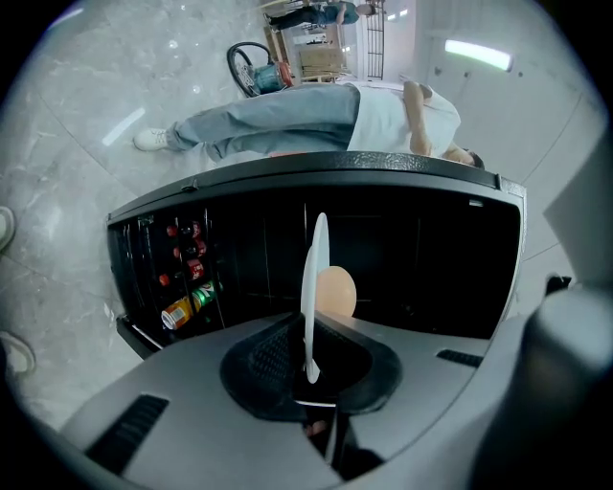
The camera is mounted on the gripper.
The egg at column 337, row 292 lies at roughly 11.9 cm from the camera.
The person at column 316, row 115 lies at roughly 39.7 cm from the camera.
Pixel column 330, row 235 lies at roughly 42.6 cm from the camera.
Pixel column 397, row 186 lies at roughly 11.6 cm from the camera.
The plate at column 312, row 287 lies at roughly 9.9 cm from the camera.
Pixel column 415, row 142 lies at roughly 43.2 cm from the camera.
